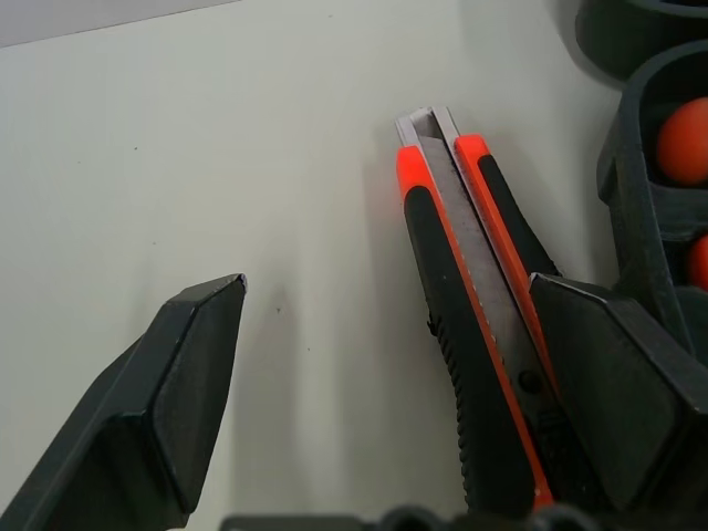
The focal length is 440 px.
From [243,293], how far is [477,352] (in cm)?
5.8

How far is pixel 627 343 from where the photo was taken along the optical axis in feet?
0.223

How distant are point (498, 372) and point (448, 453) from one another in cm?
2.5

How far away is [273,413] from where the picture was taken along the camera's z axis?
0.112 metres

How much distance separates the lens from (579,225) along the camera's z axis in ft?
0.415

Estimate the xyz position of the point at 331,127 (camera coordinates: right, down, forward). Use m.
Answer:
(-0.008, -0.051, 0.157)

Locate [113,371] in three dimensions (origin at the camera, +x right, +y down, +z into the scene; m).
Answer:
(-0.036, 0.016, 0.065)

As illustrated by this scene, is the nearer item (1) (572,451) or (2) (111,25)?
(1) (572,451)

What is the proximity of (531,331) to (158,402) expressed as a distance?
82 millimetres

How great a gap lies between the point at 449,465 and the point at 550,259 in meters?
0.059

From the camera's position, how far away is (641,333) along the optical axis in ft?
0.224

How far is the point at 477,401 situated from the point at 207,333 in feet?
0.186

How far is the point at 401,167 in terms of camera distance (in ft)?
0.460

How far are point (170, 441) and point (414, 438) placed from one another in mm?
62

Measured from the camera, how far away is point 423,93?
158 mm

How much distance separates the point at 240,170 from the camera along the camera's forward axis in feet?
0.502

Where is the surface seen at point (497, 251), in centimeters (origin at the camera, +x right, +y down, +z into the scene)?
(4.0, -0.4, 12.3)

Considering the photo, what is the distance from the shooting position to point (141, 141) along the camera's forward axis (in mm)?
167

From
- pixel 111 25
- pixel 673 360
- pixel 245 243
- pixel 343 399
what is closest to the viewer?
pixel 673 360

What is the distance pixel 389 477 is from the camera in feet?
0.336

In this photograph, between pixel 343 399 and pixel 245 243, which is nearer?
pixel 343 399

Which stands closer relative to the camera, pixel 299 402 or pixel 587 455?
pixel 587 455

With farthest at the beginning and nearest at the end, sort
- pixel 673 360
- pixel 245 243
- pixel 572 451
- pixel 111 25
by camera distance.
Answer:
pixel 111 25 > pixel 245 243 > pixel 572 451 > pixel 673 360
